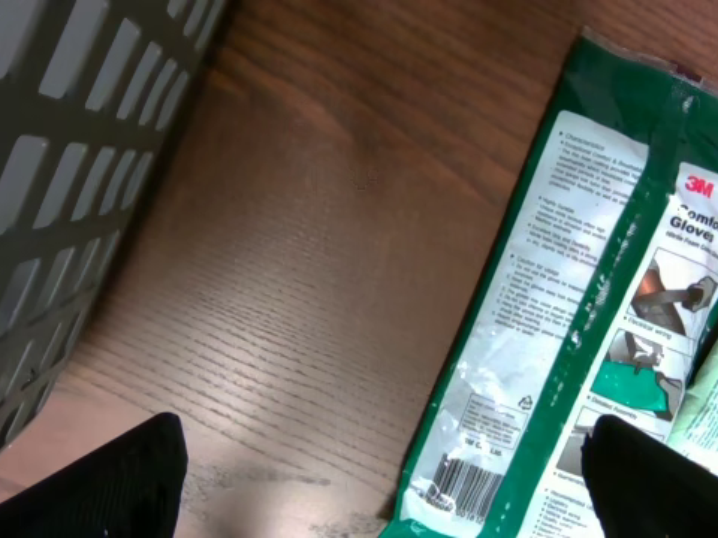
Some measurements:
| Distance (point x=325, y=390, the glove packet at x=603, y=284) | 0.163 metres |
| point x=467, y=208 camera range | 0.262 metres |
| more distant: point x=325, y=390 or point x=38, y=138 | point x=325, y=390 |
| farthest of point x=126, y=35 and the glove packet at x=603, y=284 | the glove packet at x=603, y=284 |
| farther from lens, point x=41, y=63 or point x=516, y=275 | point x=516, y=275 |
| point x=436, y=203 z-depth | 0.261 metres |
